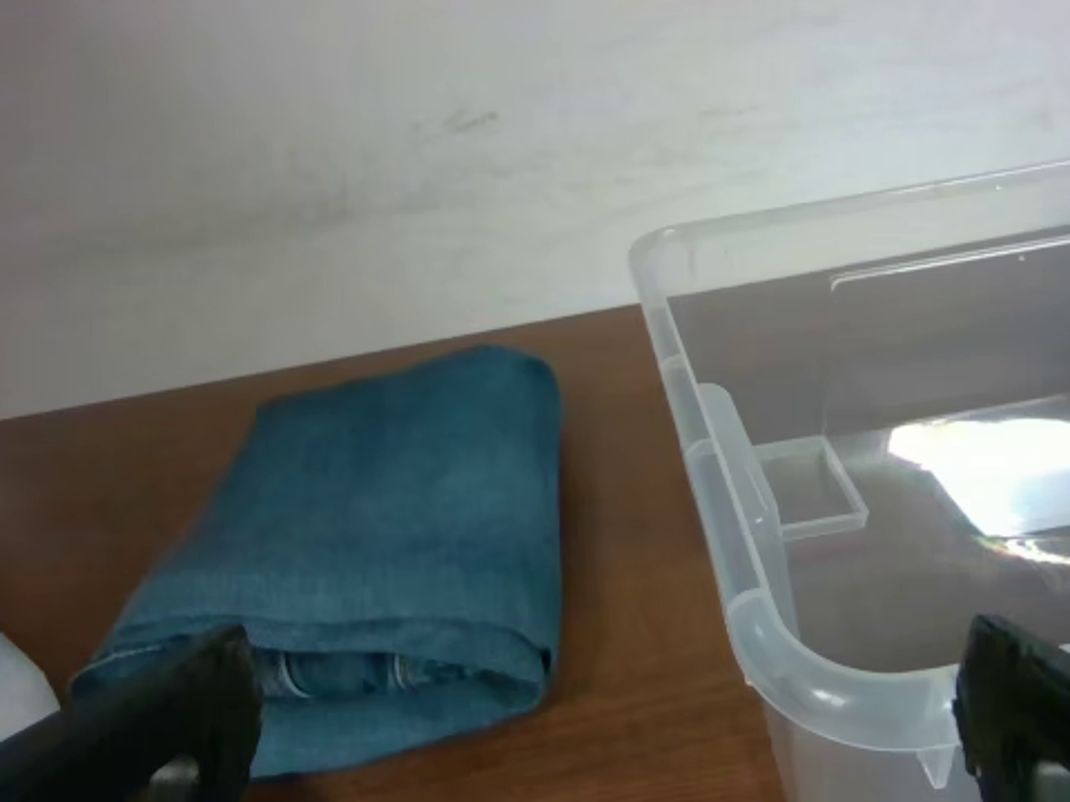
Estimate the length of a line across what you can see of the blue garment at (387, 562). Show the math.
Actual span ≈ 19.2 cm
Opposite edges: (110, 635), (556, 519)
Apparent span = √((556 - 110)² + (635 - 519)²) = 461 px
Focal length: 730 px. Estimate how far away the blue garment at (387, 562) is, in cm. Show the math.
Distance = focal length × actual span / apparent span = 730 × 19.2 / 461 = 30.4 cm
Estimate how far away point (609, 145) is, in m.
0.566
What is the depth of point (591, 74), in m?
0.540
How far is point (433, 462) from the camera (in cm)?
36.7
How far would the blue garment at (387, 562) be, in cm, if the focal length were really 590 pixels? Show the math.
Distance = focal length × actual span / apparent span = 590 × 19.2 / 461 = 24.6 cm
